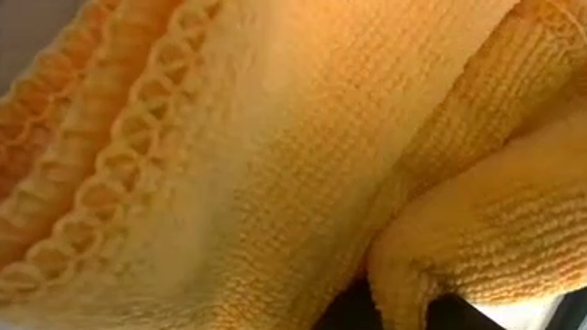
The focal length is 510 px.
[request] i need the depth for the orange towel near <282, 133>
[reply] 8.9 centimetres
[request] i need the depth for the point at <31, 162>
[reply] 7.7 centimetres
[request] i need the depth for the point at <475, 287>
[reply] 8.7 centimetres
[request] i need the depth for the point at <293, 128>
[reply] 9.0 centimetres
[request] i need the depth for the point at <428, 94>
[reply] 9.3 centimetres
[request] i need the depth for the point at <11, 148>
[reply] 7.7 centimetres
